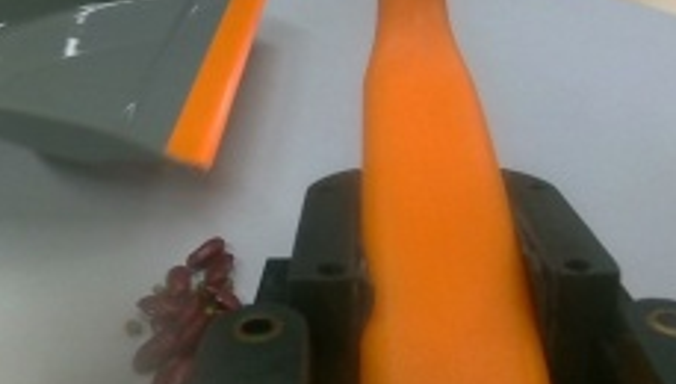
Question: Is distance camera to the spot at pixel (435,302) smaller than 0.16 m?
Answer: Yep.

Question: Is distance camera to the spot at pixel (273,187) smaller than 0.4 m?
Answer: Yep.

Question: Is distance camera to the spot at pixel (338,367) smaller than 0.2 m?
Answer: Yep.

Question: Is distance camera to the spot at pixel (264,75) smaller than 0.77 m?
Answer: Yep.

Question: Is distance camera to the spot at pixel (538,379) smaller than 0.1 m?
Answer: Yep.

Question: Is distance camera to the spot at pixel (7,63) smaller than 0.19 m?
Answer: Nope.

